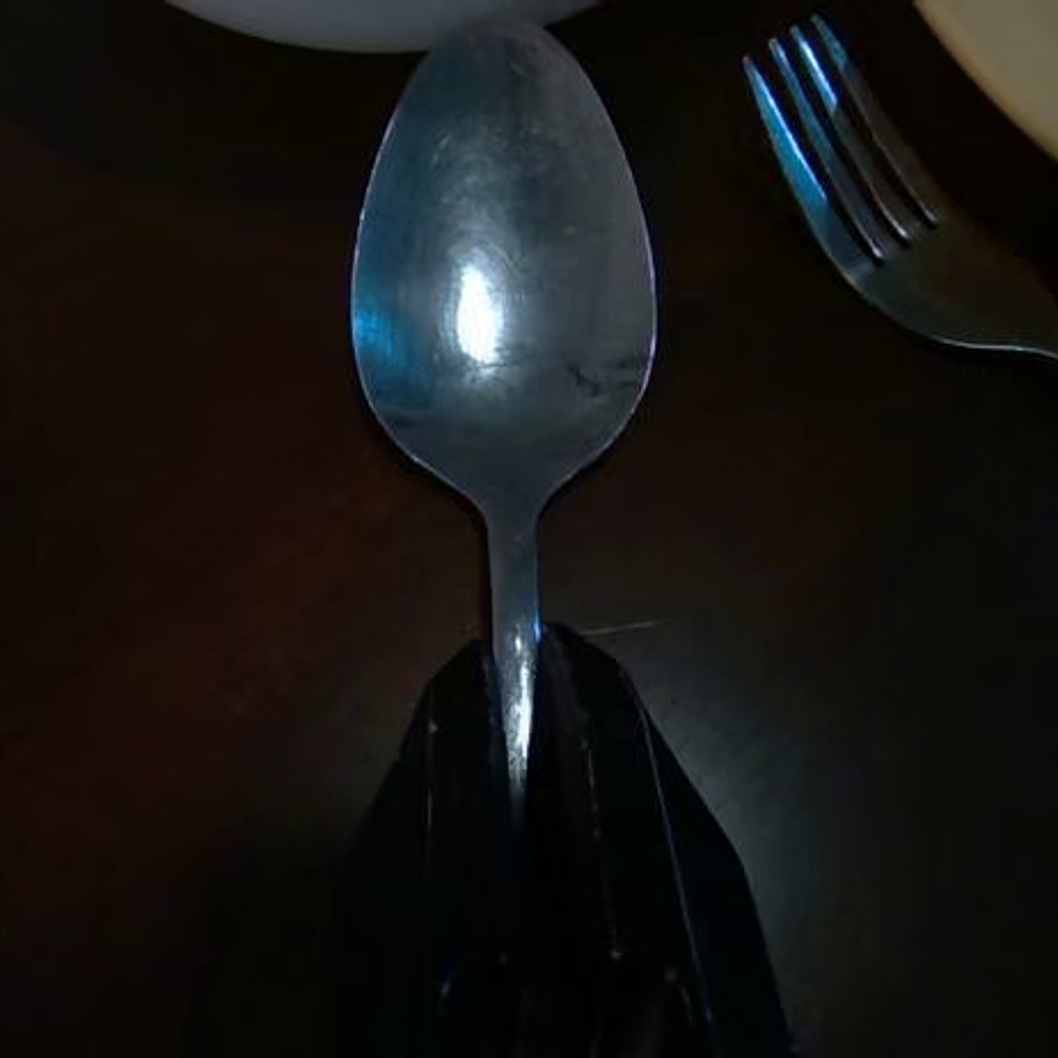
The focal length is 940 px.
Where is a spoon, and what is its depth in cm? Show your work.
Position in the image: (502, 275)
Edge pixels: (376, 416), (630, 416)
Apparent span = 630 - 376 = 254 px
Actual span ≈ 3.1 cm
Depth = focal length * actual span / apparent span = 940 * 3.1 / 254 = 11.5 cm
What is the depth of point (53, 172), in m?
0.137
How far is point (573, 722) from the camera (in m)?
0.086
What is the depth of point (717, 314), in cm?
12.7
